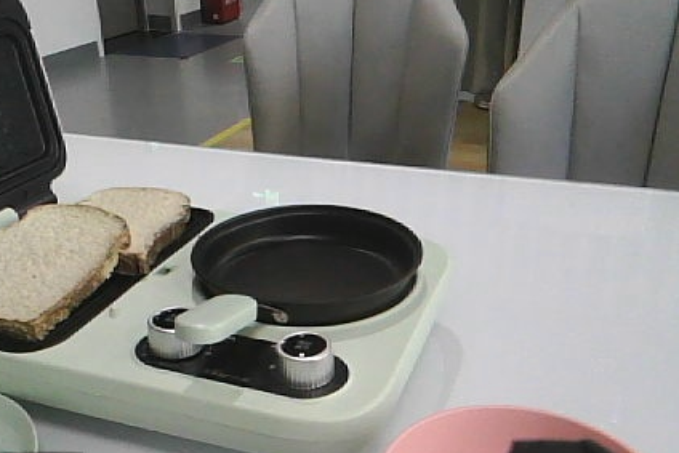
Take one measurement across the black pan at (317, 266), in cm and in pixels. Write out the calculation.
Physical size ≈ 15.7 cm
Opposite edges: (192, 264), (418, 264)
Size in the image = 418 − 192 = 226 px
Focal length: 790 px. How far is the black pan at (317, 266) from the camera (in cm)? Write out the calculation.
Distance from the camera = focal length × physical size / size in the image = 790 × 15.7 / 226 = 54.9 cm
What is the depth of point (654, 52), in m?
1.24
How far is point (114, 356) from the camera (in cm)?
47.8
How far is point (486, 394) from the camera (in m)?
0.53
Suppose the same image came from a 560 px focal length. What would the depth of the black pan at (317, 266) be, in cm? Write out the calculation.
Distance from the camera = focal length × physical size / size in the image = 560 × 15.7 / 226 = 38.9 cm
